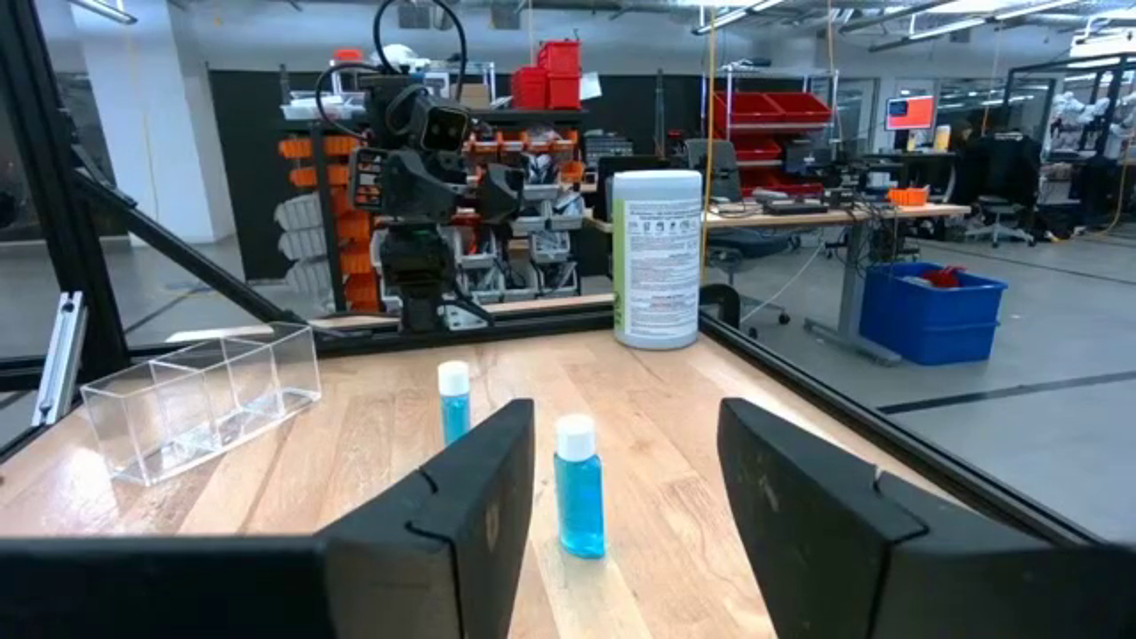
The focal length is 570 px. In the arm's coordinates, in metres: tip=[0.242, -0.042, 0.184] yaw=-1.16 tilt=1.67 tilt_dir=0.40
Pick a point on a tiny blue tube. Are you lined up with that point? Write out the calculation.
Tiny blue tube: pixel (577, 464)
Spot straight below the gripper: below the picture
Error right in the picture ≈ -0.009 m
Error up in the picture ≈ 0.201 m
Picture right, in the arm's axes = (cos(yaw), sin(yaw)) = (cos(-1.16), sin(-1.16)) = (0.399, -0.917)
Picture up, in the arm's axes = (-sin(yaw), cos(yaw)) = (0.917, 0.399)
Move = error right × picture right + error up × picture up = -0.009 × (0.399, -0.917) + 0.201 × (0.917, 0.399) = (0.181, 0.088) m
Target = tip + move = (0.242, -0.042) + (0.181, 0.088) = (0.423, 0.046) m
Distance to move = √(0.181² + 0.088²) = 0.201 m
Lined up (within 0.02 m)? 0.201 ≥ 0.02, so no
